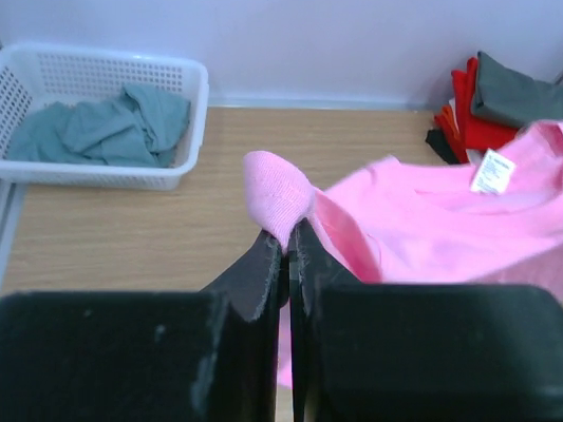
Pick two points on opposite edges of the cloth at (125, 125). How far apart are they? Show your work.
Real size ≈ 28.2 cm
Edge pixels: (24, 120), (185, 128)
Size in the image = sqrt((185 - 24)^2 + (128 - 120)^2) = 161 px
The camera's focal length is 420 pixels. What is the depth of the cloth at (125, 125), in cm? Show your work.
Distance = focal length * real size / size in the image = 420 * 28.2 / 161 = 73.6 cm
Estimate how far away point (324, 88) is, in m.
0.898
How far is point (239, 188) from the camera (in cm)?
74.0
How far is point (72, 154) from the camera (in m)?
0.681
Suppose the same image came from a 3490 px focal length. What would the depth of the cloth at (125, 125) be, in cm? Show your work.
Distance = focal length * real size / size in the image = 3490 * 28.2 / 161 = 611.3 cm
